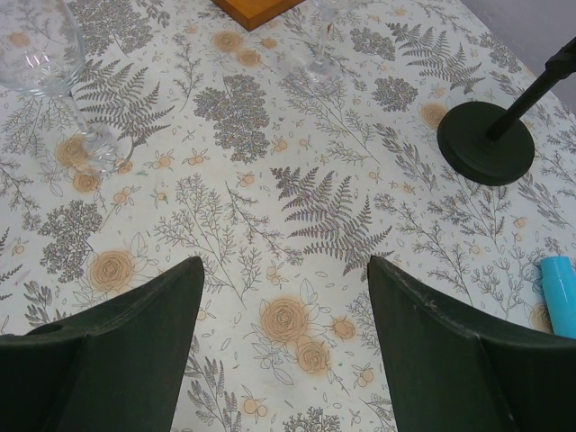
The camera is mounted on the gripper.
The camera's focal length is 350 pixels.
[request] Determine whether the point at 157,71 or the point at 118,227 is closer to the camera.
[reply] the point at 118,227
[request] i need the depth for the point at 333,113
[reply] approximately 43.3 centimeters
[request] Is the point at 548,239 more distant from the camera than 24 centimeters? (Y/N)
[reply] Y
